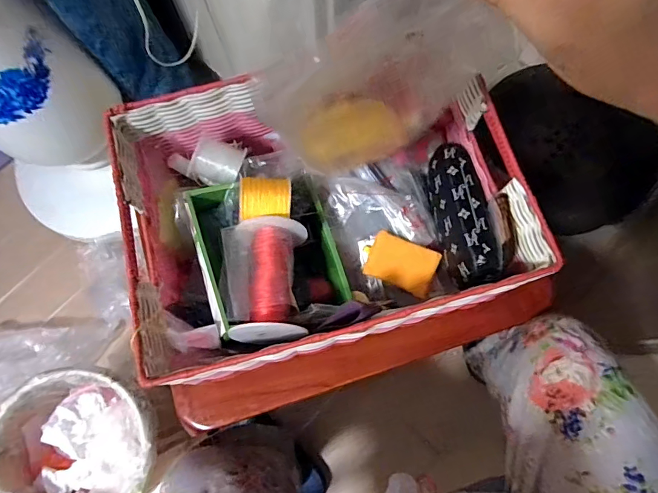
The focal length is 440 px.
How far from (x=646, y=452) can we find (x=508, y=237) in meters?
0.22

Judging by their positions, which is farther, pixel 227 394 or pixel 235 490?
pixel 227 394

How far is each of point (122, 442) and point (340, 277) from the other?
50.8 centimetres

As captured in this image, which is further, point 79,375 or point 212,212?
point 79,375

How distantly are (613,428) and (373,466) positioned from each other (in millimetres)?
602

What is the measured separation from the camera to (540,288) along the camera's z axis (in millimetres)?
515

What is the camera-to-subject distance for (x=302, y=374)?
486 mm

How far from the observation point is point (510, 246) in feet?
1.31

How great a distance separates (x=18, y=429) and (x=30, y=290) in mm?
412

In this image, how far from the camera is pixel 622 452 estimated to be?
1.246 ft

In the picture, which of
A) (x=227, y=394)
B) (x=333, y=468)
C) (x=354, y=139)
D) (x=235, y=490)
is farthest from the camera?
(x=333, y=468)

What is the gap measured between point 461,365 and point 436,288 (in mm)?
509

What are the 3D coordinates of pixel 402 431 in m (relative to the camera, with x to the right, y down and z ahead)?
(0.149, 0.376, 0.887)

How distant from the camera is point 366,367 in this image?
0.50 m

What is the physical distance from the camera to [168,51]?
79.8 cm

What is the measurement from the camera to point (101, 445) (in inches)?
27.84

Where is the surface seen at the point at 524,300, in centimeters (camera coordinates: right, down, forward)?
(23.3, 6.5, 52.0)

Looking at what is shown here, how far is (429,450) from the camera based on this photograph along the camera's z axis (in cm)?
87.1

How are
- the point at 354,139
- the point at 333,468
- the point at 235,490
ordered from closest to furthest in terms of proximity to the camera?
the point at 354,139, the point at 235,490, the point at 333,468

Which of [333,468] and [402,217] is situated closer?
[402,217]

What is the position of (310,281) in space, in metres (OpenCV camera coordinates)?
(-0.019, 0.036, 0.448)

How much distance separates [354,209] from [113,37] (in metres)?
0.58

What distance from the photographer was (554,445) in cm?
40.5
